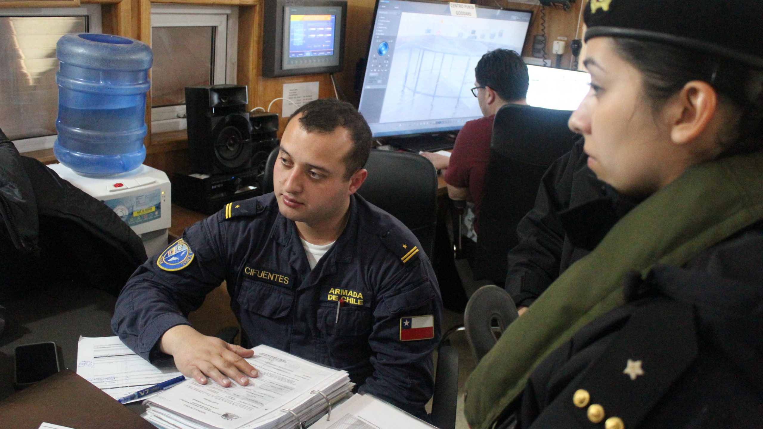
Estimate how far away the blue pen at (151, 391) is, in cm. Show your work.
Edges: (118, 402), (185, 377)
Real span across the line of sight ~ 13.6 cm
Span in pixels = sqrt((185 - 118)**2 + (402 - 377)**2) = 72 px
Focal length ~ 620 px
Distance from the camera = focal length * real span / span in pixels = 620 * 13.6 / 72 = 117.1 cm
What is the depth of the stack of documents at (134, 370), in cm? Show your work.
Edges: (80, 336), (162, 381)
Real span across the line of sight ~ 19.2 cm
Span in pixels = sqrt((162 - 80)**2 + (381 - 336)**2) = 94 px
Distance from the camera = focal length * real span / span in pixels = 620 * 19.2 / 94 = 126.6 cm
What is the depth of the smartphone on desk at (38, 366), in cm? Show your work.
Edges: (15, 364), (61, 364)
Real span across the line of sight ~ 9.6 cm
Span in pixels = 61 - 15 = 46 px
Distance from the camera = focal length * real span / span in pixels = 620 * 9.6 / 46 = 129.4 cm
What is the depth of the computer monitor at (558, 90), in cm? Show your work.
Edges: (529, 83), (588, 90)
Real span across the line of sight ~ 33.8 cm
Span in pixels = sqrt((588 - 529)**2 + (90 - 83)**2) = 59 px
Distance from the camera = focal length * real span / span in pixels = 620 * 33.8 / 59 = 355.2 cm
